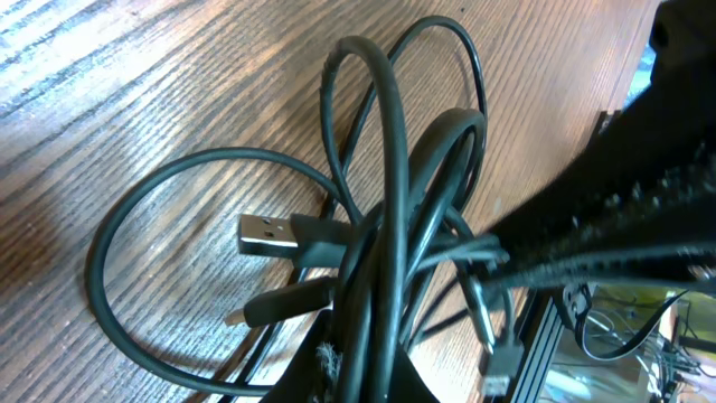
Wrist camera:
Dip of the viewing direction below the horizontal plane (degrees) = 47
